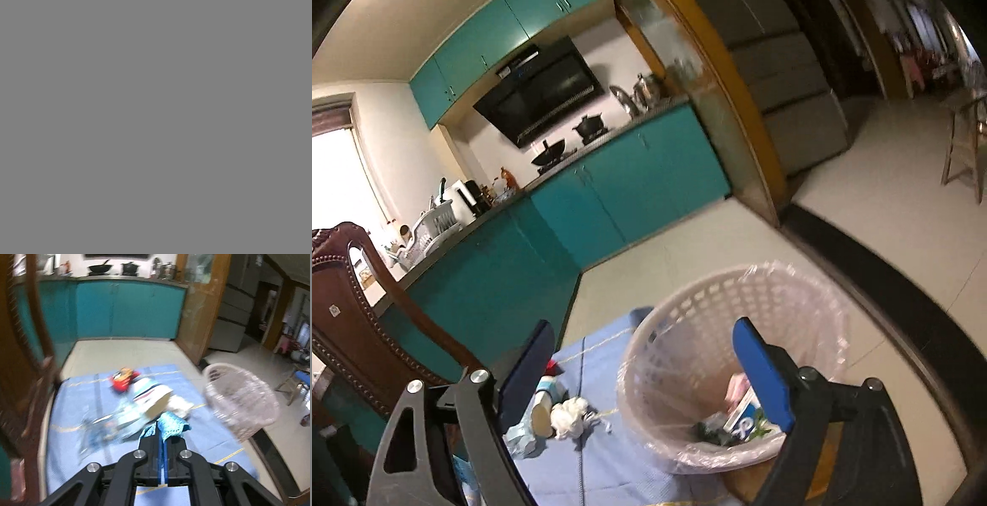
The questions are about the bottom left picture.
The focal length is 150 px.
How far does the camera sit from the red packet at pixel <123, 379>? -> Approximately 378 mm.
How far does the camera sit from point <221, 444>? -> Approximately 278 mm.
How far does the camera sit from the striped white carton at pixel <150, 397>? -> Approximately 305 mm.
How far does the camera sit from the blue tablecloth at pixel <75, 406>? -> Approximately 317 mm.
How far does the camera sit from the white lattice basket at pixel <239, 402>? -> Approximately 502 mm.
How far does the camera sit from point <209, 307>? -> Approximately 1214 mm.
